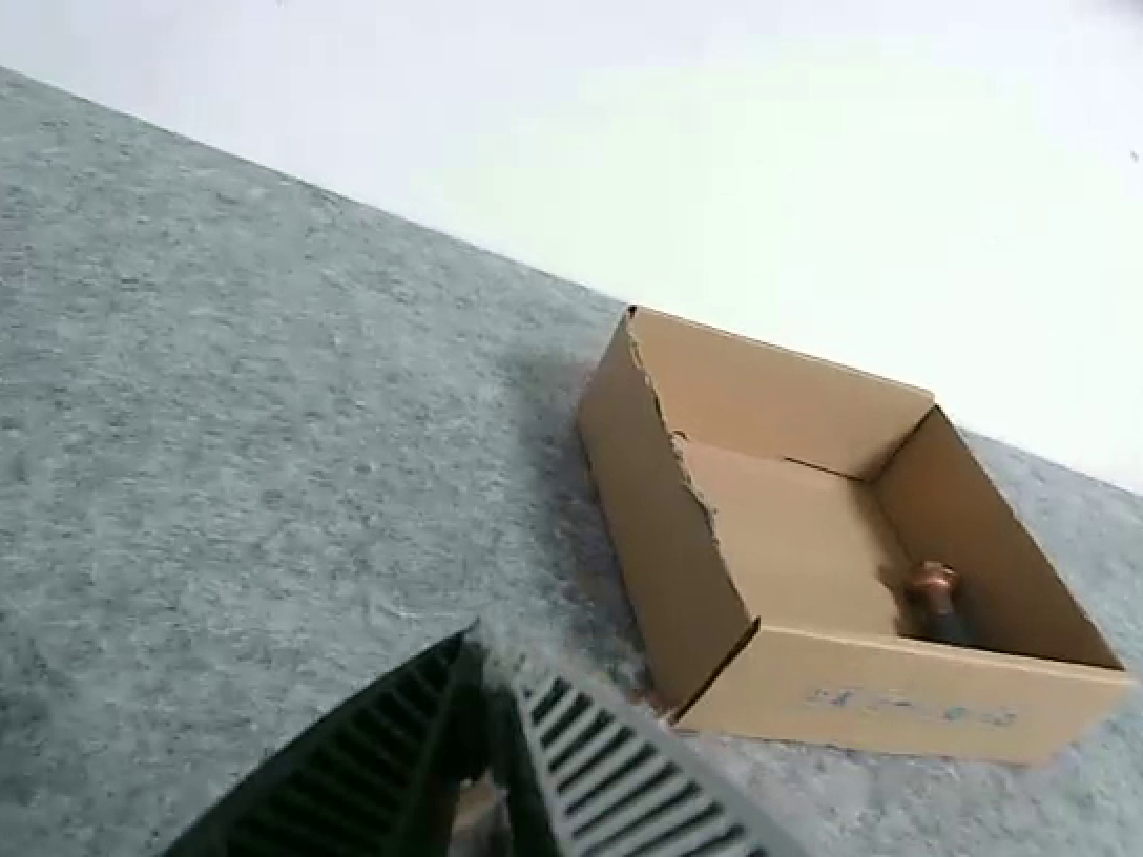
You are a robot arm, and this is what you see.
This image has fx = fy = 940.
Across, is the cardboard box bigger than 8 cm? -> Yes.
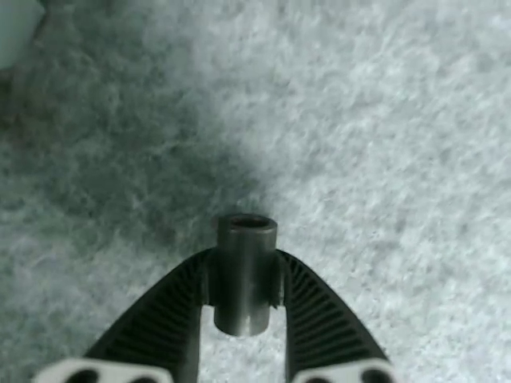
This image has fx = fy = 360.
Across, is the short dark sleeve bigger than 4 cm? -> No.
